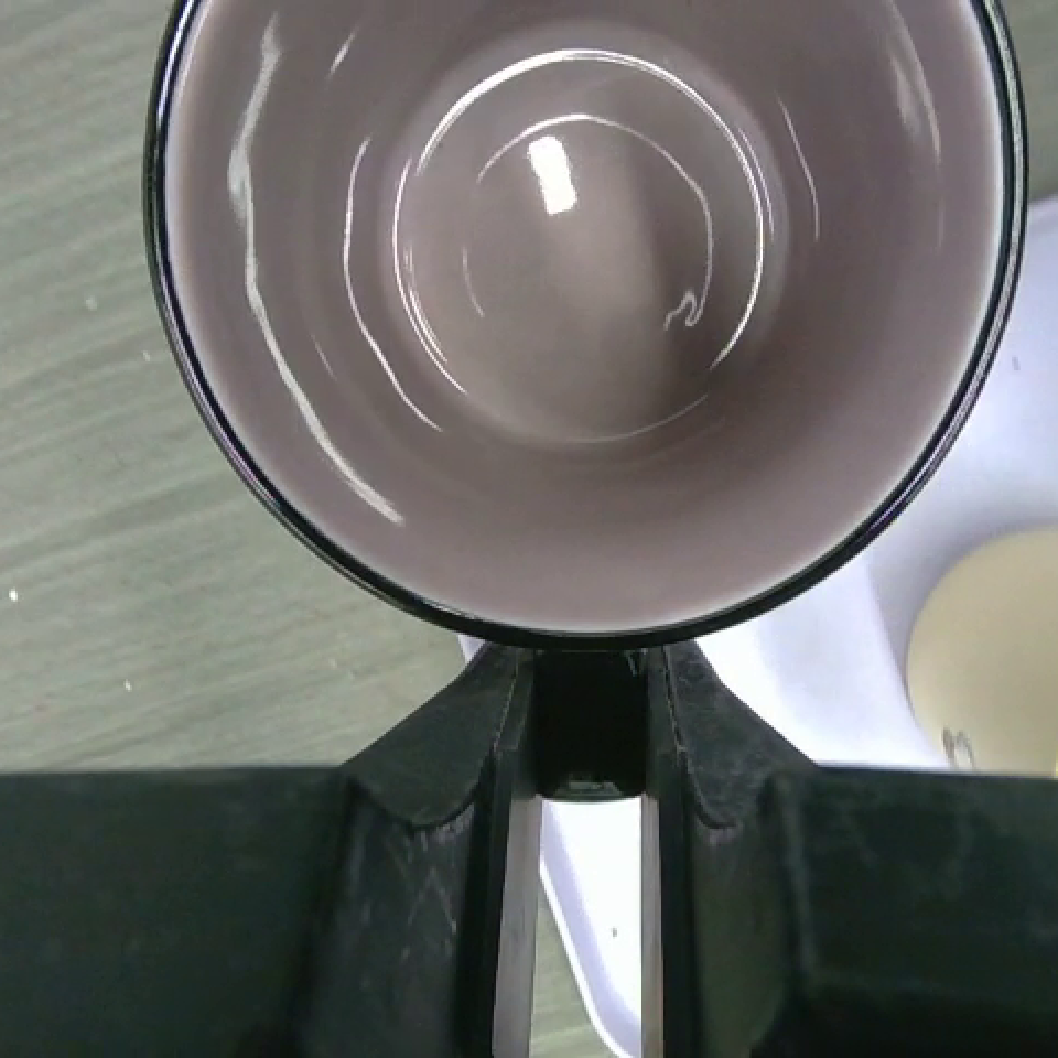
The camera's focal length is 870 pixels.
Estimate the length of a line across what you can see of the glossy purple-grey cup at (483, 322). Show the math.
Real span ≈ 8.4 cm
Endpoints: (168, 322), (1001, 322)
Span in the image = 1001 − 168 = 833 px
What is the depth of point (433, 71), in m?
0.110
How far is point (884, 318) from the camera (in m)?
0.099
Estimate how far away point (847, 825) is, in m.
0.040
